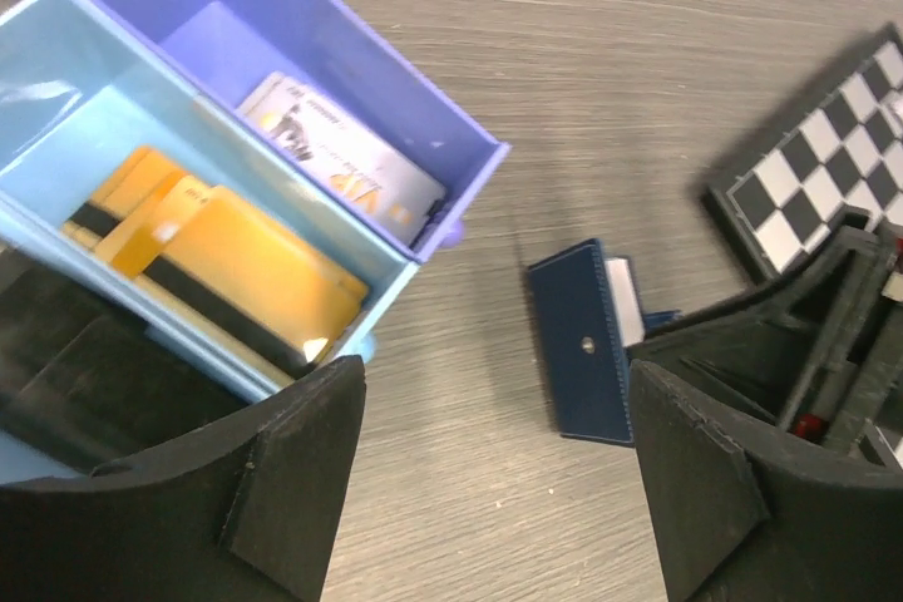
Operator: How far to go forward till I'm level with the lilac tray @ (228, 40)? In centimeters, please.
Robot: ~20.6 centimeters
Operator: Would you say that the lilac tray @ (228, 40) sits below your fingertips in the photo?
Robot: no
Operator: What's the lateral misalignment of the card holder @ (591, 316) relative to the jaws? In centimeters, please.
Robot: 4.9 centimeters right
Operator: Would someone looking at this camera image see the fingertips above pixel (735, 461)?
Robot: yes
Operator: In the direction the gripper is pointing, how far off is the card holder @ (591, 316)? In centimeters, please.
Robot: ~9.4 centimeters
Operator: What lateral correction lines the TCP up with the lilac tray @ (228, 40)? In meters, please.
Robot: 0.141 meters left
